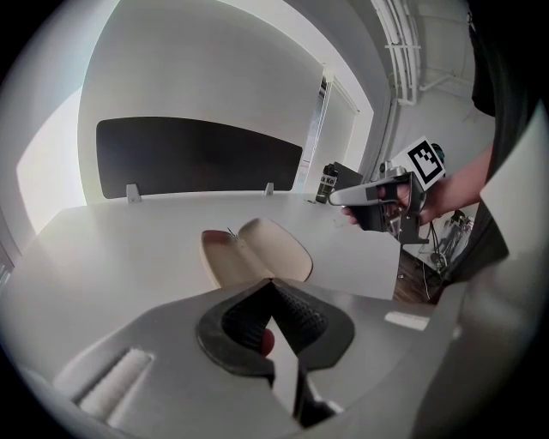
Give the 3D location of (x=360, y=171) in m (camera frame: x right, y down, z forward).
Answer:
(1.197, -0.613, 1.499)

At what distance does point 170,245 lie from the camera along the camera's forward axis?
8.54 inches

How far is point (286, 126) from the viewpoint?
2.377 ft

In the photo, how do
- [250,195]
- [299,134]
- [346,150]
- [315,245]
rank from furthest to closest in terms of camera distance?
[346,150] → [299,134] → [250,195] → [315,245]

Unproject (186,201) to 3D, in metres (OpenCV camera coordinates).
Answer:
(-0.274, -0.049, 0.368)

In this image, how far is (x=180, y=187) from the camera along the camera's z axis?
0.375 metres

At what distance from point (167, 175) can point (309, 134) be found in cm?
100.6

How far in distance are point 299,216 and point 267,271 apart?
31.4 cm

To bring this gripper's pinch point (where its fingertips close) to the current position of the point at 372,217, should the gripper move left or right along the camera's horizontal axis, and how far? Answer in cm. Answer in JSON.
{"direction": "right", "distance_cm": 16.9}

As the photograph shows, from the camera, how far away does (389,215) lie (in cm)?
17.4

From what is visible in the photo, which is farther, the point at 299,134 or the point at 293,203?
the point at 299,134

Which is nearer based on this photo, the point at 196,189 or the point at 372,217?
the point at 372,217

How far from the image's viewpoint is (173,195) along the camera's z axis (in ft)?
1.245

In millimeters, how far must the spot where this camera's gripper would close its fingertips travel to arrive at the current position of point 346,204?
151

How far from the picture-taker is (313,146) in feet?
3.315

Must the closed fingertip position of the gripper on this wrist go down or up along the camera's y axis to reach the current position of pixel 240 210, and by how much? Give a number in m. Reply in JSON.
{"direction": "up", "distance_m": 0.075}

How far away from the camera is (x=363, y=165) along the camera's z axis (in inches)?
57.97

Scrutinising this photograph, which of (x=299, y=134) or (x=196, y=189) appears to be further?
(x=299, y=134)

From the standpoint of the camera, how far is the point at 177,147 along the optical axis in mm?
313

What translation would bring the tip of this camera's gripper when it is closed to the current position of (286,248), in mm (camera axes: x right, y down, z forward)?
(17, 3, 120)

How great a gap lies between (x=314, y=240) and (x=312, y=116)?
3.130ft

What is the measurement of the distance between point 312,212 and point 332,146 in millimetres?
1030

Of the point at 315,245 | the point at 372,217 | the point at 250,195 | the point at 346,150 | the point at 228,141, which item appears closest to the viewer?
the point at 372,217

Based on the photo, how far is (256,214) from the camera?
0.415 metres

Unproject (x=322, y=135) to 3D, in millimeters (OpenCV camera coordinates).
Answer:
(454, -738, 1002)

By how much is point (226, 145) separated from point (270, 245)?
37.4 centimetres

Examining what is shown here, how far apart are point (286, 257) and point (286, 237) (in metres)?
0.038
